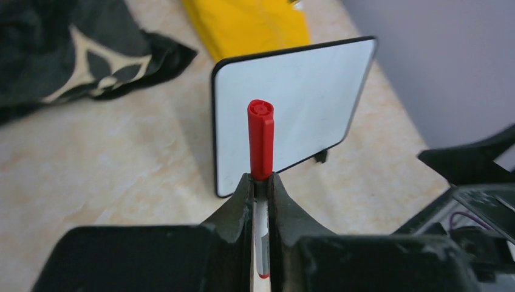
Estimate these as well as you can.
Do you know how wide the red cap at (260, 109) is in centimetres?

1.1 cm

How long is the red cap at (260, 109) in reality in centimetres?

4.2 cm

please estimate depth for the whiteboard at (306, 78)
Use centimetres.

35.7 cm

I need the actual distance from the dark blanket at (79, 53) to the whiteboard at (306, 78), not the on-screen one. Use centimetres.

27.5 cm

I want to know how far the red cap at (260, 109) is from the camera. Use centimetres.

11.8 cm

